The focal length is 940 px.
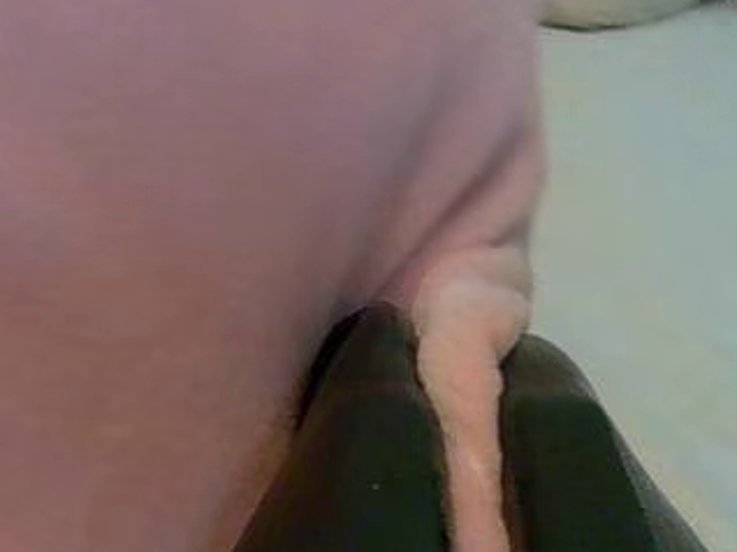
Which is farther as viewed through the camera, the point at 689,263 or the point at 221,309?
the point at 689,263

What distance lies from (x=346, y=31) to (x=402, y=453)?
41mm

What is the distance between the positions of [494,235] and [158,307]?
3.7 centimetres

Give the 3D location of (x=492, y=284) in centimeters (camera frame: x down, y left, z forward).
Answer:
(0.1, -1.2, 9.0)

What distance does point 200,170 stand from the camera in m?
0.080

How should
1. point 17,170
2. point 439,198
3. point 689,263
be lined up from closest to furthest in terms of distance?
point 17,170, point 439,198, point 689,263

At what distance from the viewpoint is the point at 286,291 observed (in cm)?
8.6

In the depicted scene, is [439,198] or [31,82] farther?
[439,198]

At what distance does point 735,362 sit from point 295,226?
400 mm

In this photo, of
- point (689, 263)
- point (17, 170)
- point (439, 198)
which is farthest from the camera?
point (689, 263)

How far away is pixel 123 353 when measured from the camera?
0.079 meters

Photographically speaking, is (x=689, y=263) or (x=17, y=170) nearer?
(x=17, y=170)

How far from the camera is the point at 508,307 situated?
0.088 meters

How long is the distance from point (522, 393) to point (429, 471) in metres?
0.012

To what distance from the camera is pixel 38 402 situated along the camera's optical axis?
0.250 feet

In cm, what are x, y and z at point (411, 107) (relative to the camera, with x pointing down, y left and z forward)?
(-1.7, -0.4, 9.5)

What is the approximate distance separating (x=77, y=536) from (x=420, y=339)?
3.3 cm

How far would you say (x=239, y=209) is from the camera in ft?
0.273

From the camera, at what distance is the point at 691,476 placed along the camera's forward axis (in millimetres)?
376

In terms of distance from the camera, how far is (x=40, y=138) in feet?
0.238

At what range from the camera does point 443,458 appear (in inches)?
2.80

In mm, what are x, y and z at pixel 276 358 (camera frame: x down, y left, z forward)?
(7, 8, 86)

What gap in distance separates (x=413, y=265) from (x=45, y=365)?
0.118 feet
